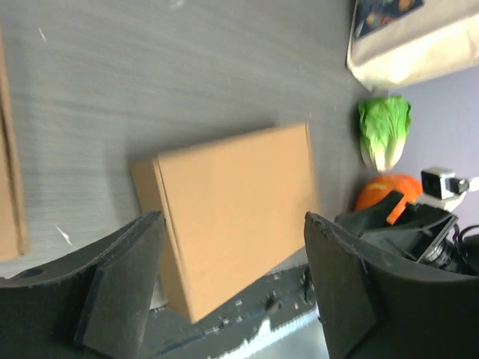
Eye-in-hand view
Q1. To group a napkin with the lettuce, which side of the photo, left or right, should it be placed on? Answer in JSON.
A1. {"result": "right"}

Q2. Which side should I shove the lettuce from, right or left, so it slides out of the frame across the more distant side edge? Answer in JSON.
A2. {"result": "right"}

